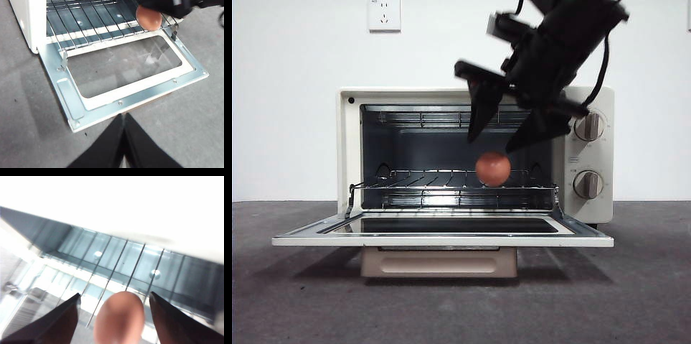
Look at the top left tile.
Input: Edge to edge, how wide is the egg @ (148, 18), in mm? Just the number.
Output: 51
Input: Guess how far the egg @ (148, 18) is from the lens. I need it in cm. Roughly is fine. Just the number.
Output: 42
